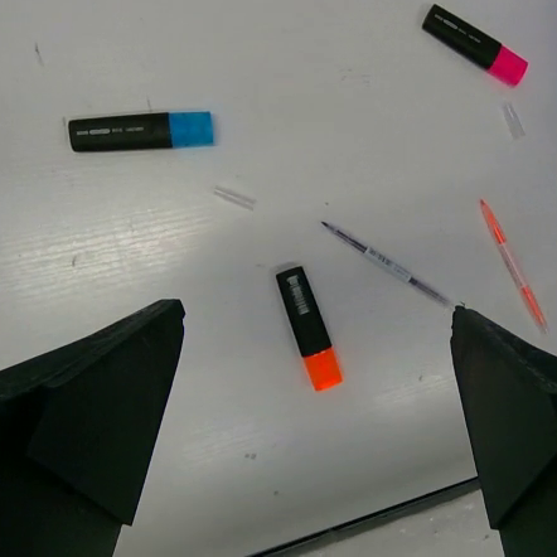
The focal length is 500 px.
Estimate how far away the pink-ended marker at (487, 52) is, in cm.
46.1
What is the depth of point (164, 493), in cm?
39.8
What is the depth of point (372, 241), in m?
0.438
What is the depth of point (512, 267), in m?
0.470
